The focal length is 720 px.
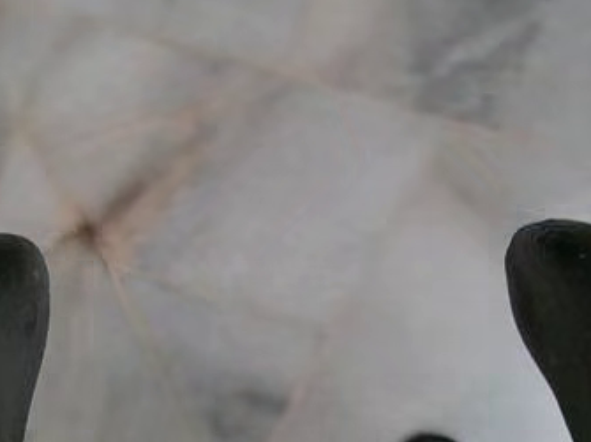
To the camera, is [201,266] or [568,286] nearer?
[568,286]

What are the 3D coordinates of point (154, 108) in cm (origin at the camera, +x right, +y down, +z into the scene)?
(-15.6, -12.4, 76.5)

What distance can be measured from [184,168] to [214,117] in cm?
6.4

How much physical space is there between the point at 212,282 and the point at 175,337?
6.6 cm

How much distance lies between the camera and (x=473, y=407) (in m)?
0.669

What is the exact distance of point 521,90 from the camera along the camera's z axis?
0.728 metres

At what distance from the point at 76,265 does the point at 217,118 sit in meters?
0.215

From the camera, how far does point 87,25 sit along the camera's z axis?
0.804 metres

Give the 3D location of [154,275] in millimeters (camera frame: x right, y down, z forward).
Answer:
(-146, 55, 718)

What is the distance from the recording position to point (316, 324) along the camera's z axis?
695 mm

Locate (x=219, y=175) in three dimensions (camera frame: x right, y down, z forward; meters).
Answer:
(-0.081, -0.048, 0.736)

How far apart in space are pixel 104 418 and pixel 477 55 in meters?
0.521

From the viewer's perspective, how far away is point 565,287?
92 mm

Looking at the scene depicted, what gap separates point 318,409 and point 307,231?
0.172 m

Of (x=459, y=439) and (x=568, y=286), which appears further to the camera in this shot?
(x=459, y=439)

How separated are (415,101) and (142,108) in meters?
0.289

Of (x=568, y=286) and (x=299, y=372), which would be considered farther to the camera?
(x=299, y=372)

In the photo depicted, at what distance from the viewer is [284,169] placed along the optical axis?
73.0 centimetres

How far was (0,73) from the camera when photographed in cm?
80.0

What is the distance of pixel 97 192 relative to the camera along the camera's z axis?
0.748 m

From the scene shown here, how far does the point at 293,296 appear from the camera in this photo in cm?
70.2
